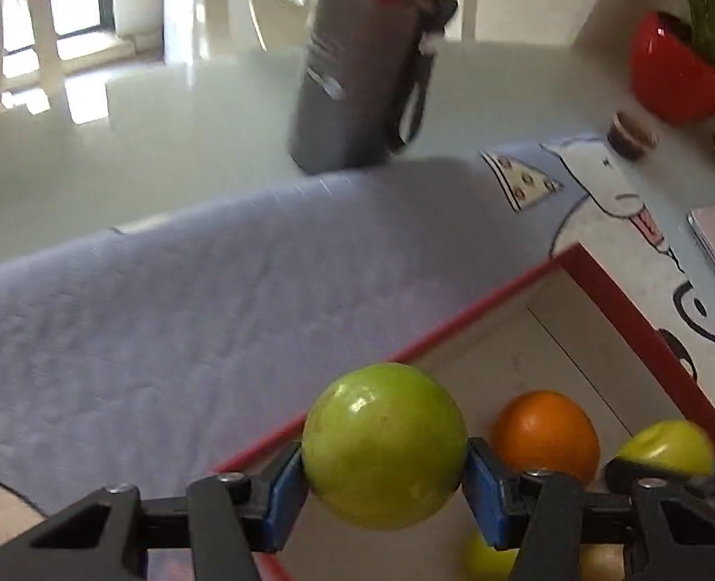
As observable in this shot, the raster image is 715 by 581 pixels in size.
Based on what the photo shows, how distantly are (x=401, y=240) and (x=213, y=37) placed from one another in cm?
32.6

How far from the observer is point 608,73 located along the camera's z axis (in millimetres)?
574

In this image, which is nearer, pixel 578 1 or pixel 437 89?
pixel 437 89

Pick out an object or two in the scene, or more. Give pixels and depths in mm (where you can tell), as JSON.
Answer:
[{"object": "yellow-green fruit", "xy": [486, 557]}, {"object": "grey bottle", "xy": [365, 45], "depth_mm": 268}, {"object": "red-rimmed tray", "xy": [493, 298], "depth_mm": 226}, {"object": "green apple", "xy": [384, 445], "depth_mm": 114}]

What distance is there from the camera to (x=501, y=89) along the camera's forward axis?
1.571 feet

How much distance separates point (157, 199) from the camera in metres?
0.327

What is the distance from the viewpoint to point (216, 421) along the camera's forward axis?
0.235 meters

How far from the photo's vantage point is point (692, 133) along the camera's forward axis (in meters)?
0.554

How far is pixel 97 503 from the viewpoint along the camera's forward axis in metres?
0.082

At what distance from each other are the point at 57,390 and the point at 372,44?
247 millimetres

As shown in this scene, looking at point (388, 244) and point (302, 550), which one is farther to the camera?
point (388, 244)

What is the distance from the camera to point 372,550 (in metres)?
0.215

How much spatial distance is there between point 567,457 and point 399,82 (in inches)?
8.94

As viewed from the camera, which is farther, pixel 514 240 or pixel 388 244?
pixel 514 240

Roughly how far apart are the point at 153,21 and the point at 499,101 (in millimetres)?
1544

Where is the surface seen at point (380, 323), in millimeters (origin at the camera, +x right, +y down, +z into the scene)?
(12, 18, 279)

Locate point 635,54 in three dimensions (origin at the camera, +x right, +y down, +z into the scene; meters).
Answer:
(0.336, -0.299, 0.521)

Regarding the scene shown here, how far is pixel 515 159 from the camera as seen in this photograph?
359mm
